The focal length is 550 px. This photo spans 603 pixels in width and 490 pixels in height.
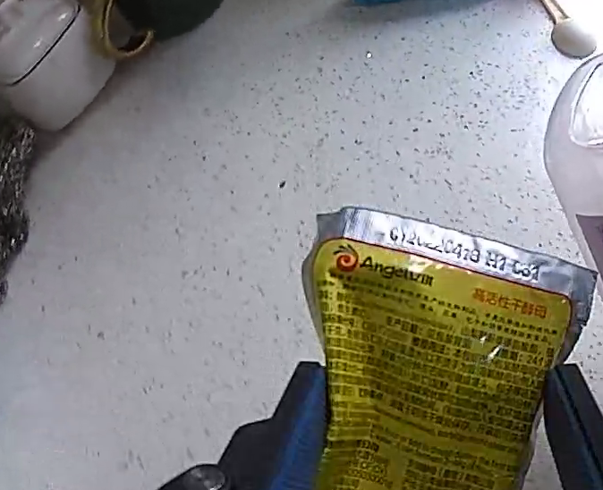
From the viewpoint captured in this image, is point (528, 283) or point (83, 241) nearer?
point (528, 283)

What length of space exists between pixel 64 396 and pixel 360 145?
0.222 meters

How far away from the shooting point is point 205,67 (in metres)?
0.336

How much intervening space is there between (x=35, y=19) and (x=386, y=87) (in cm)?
22.3

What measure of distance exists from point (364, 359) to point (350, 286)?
1.5 centimetres

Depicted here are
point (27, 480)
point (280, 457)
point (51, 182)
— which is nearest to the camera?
point (280, 457)

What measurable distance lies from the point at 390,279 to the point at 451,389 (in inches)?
1.03

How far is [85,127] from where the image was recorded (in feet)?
1.131

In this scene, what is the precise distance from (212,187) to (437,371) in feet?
0.725

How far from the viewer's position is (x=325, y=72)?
313 millimetres

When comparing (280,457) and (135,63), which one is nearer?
(280,457)

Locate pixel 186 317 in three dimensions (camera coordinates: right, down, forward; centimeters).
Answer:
(-6.2, 3.8, 28.4)

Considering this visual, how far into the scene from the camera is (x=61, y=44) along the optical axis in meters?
0.293

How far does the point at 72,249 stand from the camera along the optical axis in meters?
0.316

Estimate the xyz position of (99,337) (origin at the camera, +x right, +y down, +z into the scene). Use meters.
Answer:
(-0.117, 0.052, 0.293)

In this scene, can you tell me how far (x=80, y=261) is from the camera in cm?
31.2

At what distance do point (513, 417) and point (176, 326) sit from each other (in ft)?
0.698

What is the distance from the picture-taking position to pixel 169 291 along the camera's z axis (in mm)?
291

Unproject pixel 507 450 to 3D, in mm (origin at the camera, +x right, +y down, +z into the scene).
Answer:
(41, 43, 101)

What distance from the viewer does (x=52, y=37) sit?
0.289 meters

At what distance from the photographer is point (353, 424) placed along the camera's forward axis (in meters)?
0.110

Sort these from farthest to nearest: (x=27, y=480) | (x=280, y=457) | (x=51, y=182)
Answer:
1. (x=51, y=182)
2. (x=27, y=480)
3. (x=280, y=457)

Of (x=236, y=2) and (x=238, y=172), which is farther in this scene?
(x=236, y=2)
